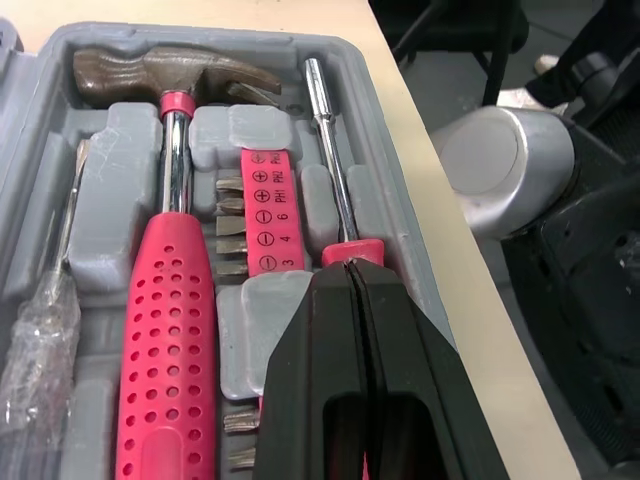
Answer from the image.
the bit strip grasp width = 1.7 cm.
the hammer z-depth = 9.9 cm.
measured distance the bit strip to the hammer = 4.1 cm.
